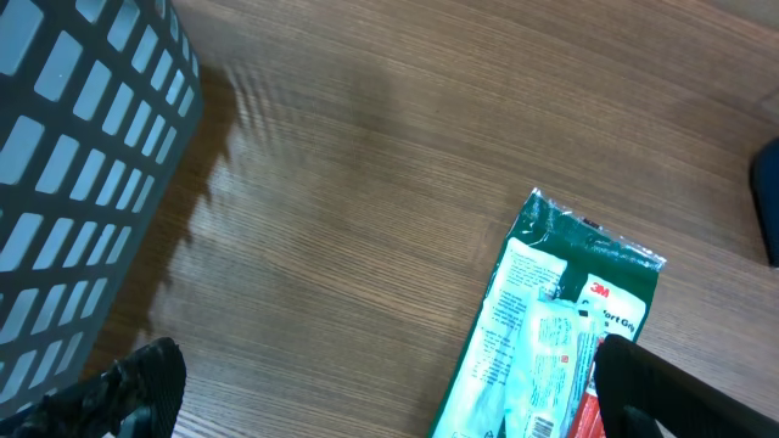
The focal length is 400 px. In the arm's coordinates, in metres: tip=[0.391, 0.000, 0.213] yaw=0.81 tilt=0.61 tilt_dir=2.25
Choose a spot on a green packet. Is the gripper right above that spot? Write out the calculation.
Green packet: at (534, 303)
Going straight down, the gripper lands at: (363, 302)
Gap right in the picture ≈ 0.124 m
Gap up in the picture ≈ 0.003 m
Picture right, in the arm's axes = (cos(yaw), sin(yaw)) = (cos(0.81), sin(0.81)) = (0.689, 0.724)
Picture up, in the arm's axes = (-sin(yaw), cos(yaw)) = (-0.724, 0.689)
Move = gap right * picture right + gap up * picture up = 0.124 * (0.689, 0.724) + 0.003 * (-0.724, 0.689) = (0.083, 0.092) m
New position = tip + move = (0.391, 0.000) + (0.083, 0.092) = (0.474, 0.092) m
Length of the move = sqrt(0.083^2 + 0.092^2) = 0.124 m
Lined up (within 0.02 m)? 0.124 >= 0.02, so no
